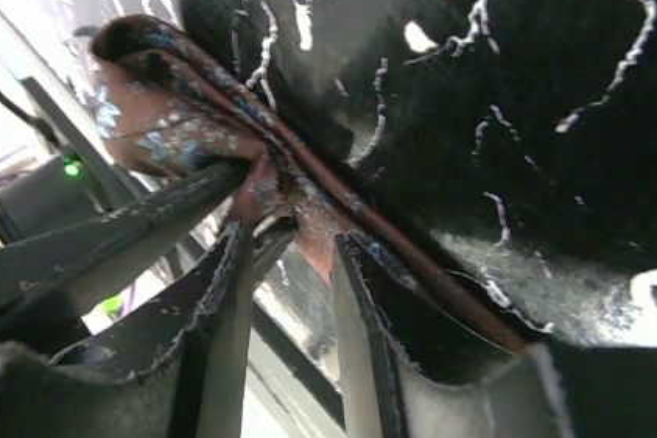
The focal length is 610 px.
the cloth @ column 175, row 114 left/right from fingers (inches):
left 1.2
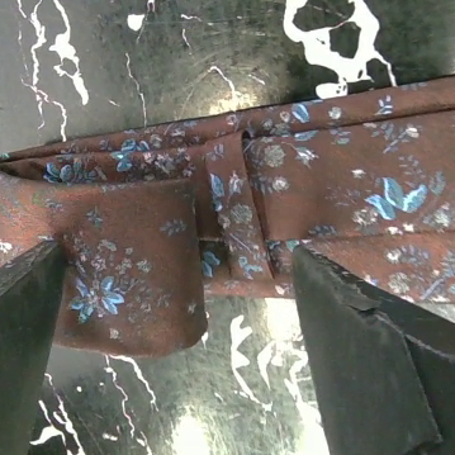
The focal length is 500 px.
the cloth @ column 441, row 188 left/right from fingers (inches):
right 2.9
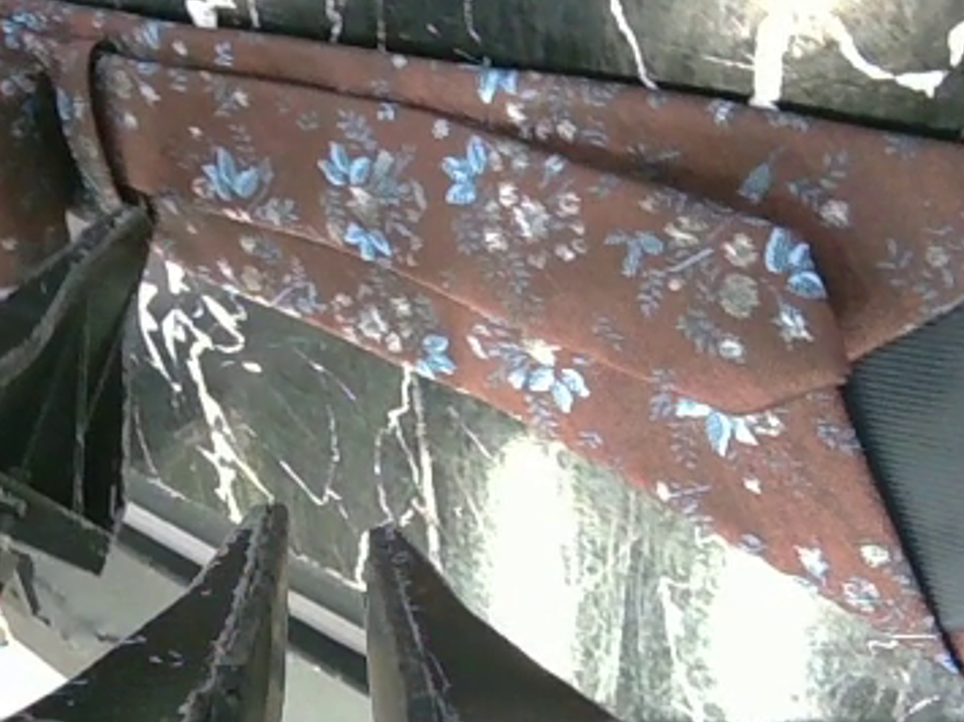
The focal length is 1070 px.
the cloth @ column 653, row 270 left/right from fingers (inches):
right 2.1
